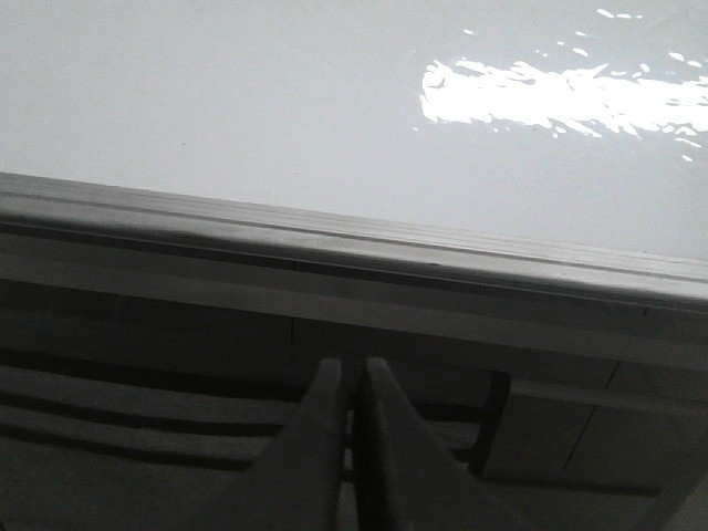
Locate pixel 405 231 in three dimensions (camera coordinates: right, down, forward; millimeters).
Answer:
(22, -5, 241)

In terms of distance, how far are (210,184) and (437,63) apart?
11.9 centimetres

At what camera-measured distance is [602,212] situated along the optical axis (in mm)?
242

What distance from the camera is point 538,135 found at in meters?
0.248

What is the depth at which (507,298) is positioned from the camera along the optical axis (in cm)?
24.4

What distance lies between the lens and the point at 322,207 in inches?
9.73

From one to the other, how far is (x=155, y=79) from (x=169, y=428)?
25.5 cm

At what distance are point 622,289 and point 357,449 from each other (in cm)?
16.8

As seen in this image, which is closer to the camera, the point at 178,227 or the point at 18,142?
the point at 178,227

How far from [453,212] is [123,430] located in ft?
1.006

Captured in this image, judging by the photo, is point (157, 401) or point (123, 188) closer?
point (123, 188)

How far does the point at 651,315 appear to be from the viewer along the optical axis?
0.241 metres

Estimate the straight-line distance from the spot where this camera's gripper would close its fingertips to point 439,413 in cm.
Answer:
26.2

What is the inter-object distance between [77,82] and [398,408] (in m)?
0.242

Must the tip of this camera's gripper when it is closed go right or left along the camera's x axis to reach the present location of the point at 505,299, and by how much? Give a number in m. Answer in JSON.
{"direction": "right", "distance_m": 0.068}

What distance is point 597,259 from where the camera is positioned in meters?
0.236

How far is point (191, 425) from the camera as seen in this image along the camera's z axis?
1.290 feet

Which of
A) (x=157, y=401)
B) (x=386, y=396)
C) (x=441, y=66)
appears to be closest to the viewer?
(x=386, y=396)

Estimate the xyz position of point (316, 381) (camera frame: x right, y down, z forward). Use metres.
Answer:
(-0.007, 0.025, 0.100)

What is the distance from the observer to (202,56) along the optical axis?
261 mm

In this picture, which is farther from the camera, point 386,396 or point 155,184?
point 155,184

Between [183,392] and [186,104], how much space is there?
0.206 m

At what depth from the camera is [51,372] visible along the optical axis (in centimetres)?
37.2

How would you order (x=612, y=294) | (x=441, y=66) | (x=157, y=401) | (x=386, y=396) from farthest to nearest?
1. (x=157, y=401)
2. (x=441, y=66)
3. (x=612, y=294)
4. (x=386, y=396)

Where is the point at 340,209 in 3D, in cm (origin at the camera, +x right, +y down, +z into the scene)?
(-0.7, -1.5, 24.7)

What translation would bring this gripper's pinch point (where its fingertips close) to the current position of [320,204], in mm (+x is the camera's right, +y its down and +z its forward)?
(-15, -51, 131)

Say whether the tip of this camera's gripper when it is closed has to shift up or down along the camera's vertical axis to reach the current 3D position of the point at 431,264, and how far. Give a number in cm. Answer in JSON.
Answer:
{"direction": "up", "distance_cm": 2.4}
